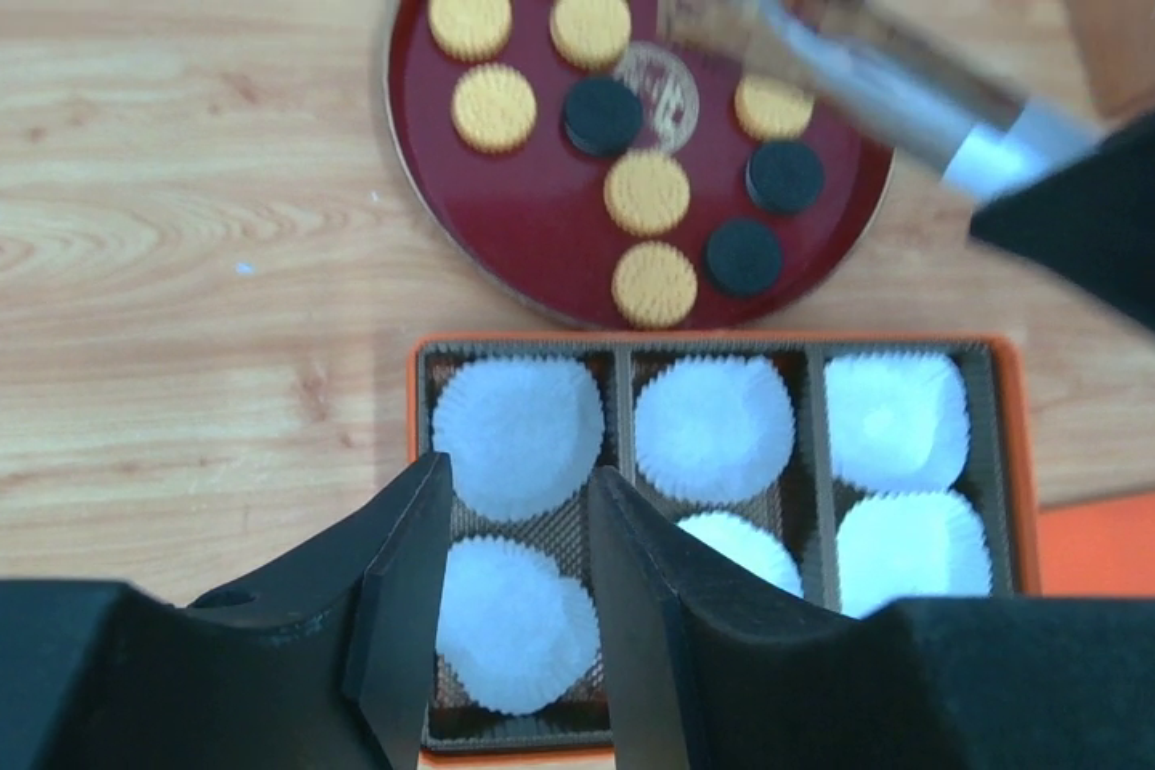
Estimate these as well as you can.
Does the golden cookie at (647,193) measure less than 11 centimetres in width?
yes
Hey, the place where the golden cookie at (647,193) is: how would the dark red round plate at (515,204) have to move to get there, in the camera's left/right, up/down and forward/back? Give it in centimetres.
right by 7.5 centimetres, up by 0.6 centimetres and back by 0.3 centimetres
